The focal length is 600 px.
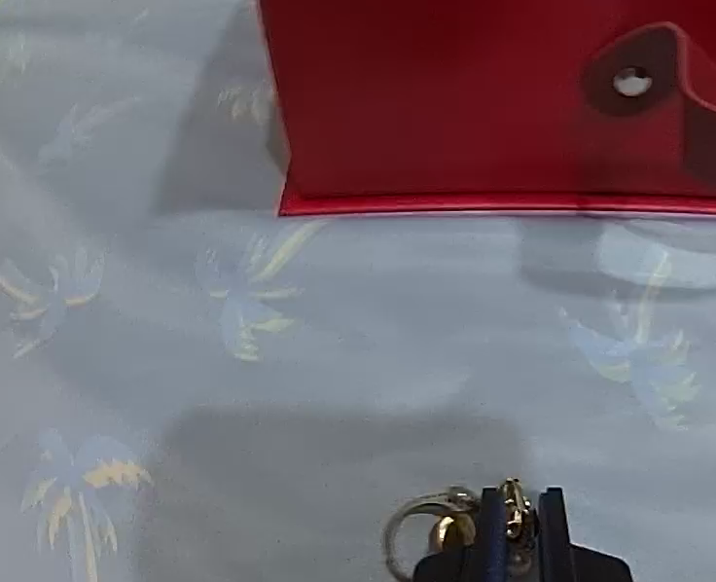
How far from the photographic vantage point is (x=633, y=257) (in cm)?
16.1

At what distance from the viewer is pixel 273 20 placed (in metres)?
0.137

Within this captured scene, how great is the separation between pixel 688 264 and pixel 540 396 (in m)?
0.066

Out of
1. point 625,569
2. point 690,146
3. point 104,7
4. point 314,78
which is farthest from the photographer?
point 104,7

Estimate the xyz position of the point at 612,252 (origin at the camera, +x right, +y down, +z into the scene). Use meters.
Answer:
(0.073, -0.012, 0.163)

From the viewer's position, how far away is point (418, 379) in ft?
0.479

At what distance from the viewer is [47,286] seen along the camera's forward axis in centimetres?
18.2

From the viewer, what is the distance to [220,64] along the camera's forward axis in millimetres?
249

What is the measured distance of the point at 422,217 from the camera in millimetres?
178

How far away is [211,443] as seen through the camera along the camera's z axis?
0.466ft

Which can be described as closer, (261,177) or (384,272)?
(384,272)

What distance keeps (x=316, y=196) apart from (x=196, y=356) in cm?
6.2

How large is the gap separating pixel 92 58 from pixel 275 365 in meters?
0.219

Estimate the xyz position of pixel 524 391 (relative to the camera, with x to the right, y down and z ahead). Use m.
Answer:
(0.040, 0.024, 0.140)

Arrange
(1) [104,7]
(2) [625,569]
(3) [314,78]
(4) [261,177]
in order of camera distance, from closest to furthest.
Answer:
(2) [625,569] < (3) [314,78] < (4) [261,177] < (1) [104,7]

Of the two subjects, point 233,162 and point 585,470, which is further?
point 233,162

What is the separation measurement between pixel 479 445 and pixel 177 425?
76mm

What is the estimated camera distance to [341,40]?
141 millimetres

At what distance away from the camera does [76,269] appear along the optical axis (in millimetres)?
185

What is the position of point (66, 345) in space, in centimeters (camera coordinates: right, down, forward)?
(-9.0, 1.4, 16.6)

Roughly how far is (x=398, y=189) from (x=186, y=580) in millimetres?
123

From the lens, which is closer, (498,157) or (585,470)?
(585,470)

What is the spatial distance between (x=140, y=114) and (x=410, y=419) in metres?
0.176
